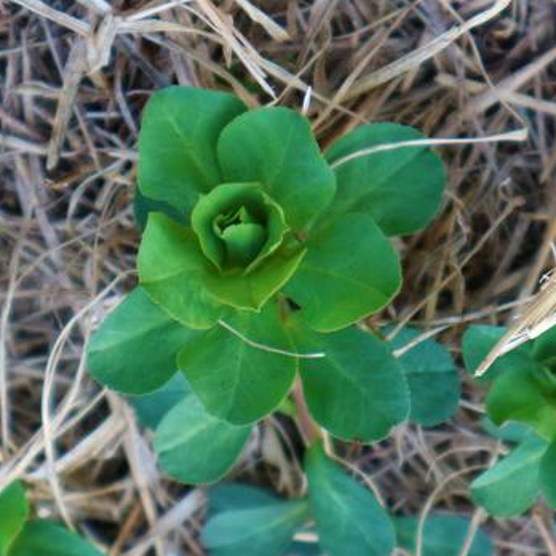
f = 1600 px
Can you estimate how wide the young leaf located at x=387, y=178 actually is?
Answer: 1.5 cm
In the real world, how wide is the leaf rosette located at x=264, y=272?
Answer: 5.6 cm
